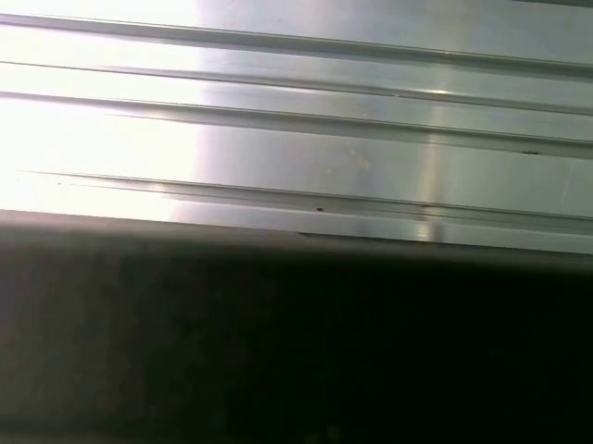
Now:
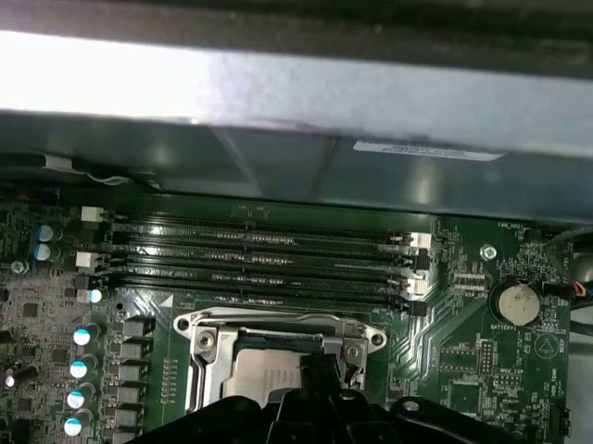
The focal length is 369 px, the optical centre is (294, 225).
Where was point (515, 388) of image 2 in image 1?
out of view
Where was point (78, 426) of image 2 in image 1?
out of view
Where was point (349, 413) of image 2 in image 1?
on the gripper
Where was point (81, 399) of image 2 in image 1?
out of view
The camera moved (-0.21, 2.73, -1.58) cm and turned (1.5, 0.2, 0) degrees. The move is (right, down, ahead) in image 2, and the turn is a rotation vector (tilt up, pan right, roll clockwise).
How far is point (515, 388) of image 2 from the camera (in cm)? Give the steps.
Match in image 1: out of view, so can't triangulate
Estimated depth ≈ 17.9 cm
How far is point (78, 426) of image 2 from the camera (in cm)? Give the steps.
Match in image 1: out of view, so can't triangulate
Estimated depth ≈ 16.6 cm
